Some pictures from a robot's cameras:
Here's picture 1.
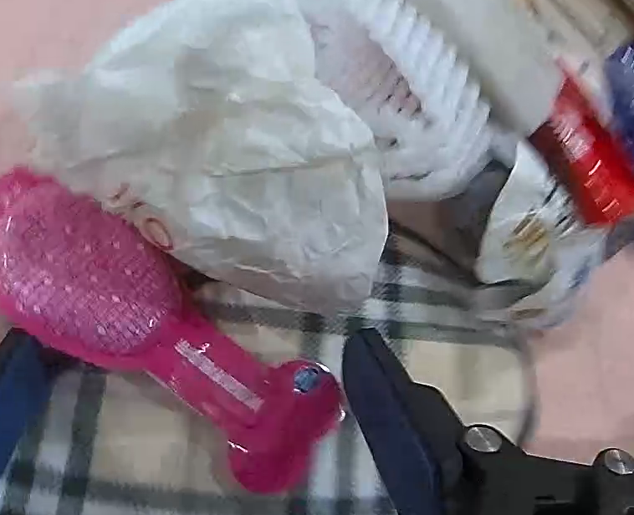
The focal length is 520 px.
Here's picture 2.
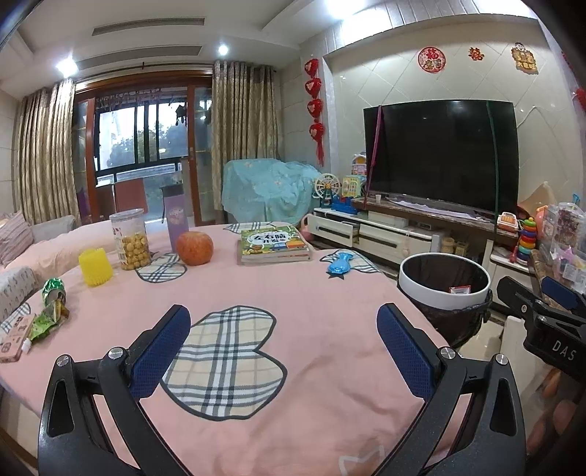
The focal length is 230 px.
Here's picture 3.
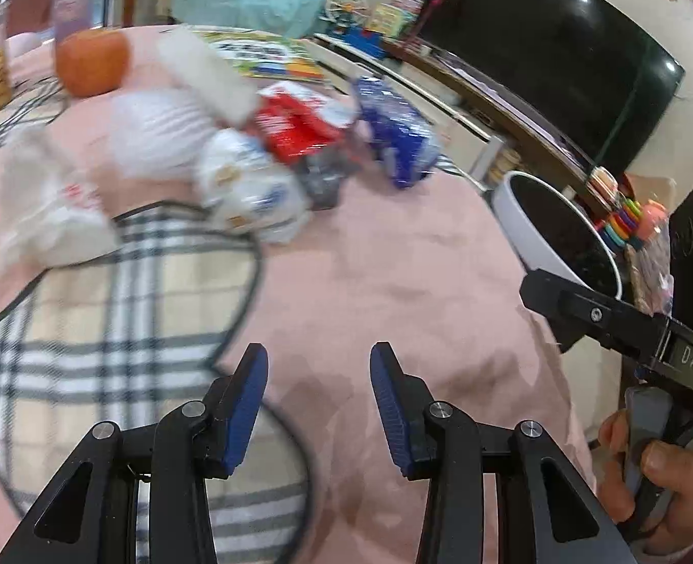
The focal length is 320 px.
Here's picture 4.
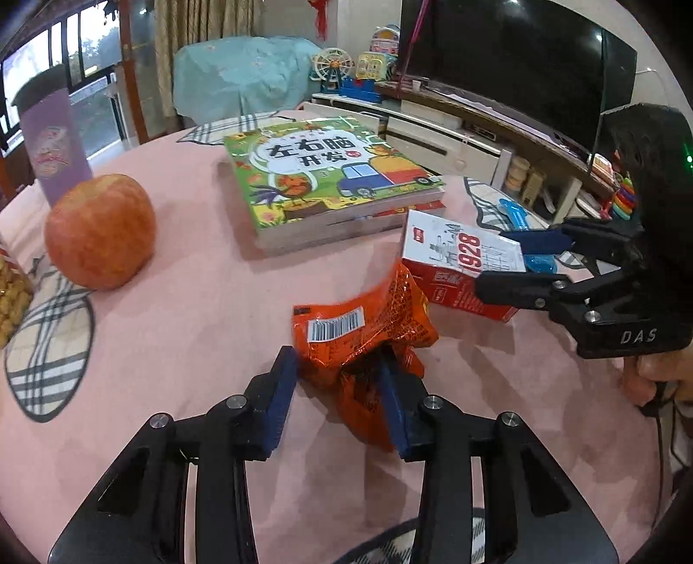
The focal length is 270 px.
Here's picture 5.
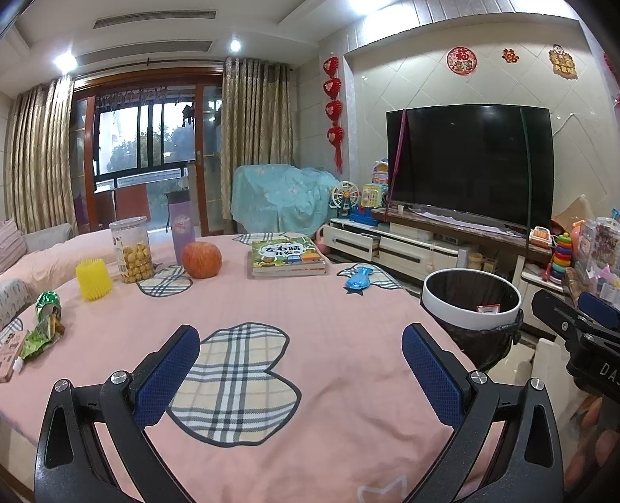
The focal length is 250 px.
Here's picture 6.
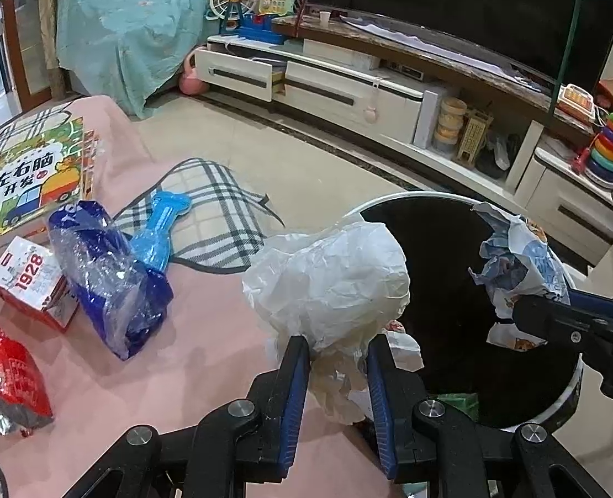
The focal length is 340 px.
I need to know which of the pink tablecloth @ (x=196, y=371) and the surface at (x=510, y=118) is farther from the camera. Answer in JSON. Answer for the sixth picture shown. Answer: {"result": "surface at (x=510, y=118)"}
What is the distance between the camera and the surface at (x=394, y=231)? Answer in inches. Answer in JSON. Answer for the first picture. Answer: {"result_in": 6.6}
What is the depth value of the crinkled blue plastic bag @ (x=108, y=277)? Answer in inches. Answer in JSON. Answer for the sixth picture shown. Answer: {"result_in": 6.5}
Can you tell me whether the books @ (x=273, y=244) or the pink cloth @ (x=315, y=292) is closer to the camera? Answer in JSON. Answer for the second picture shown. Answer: {"result": "pink cloth"}
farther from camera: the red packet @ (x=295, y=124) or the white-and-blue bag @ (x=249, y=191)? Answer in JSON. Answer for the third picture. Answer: {"result": "red packet"}
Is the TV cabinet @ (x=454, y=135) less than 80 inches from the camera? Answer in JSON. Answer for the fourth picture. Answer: {"result": true}
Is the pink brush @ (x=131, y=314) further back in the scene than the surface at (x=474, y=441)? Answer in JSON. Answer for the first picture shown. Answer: {"result": true}
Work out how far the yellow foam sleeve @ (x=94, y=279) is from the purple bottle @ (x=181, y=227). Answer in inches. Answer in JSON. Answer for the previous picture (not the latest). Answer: {"result_in": 10.4}
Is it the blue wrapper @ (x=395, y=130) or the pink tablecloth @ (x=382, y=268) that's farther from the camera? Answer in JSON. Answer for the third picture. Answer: {"result": "blue wrapper"}
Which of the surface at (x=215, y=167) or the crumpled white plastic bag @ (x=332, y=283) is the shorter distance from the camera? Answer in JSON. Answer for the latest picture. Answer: {"result": "crumpled white plastic bag @ (x=332, y=283)"}
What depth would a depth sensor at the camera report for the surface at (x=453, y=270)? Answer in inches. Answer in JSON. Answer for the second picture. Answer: {"result_in": 16.2}
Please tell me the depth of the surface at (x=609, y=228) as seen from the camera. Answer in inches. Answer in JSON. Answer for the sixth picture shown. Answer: {"result_in": 29.2}
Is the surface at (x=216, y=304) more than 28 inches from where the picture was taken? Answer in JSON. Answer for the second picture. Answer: {"result": false}
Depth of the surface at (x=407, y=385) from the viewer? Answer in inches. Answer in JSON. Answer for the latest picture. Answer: {"result_in": 3.3}
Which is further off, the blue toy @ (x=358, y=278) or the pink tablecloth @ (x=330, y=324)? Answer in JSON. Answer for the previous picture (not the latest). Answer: {"result": "blue toy"}
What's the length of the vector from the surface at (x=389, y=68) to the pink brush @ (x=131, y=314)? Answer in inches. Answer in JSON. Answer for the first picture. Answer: {"result_in": 3.5}
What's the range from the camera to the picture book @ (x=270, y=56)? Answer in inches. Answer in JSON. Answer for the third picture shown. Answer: {"result_in": 12.2}
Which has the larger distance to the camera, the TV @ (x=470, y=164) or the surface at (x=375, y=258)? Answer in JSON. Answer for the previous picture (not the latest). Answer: {"result": "surface at (x=375, y=258)"}
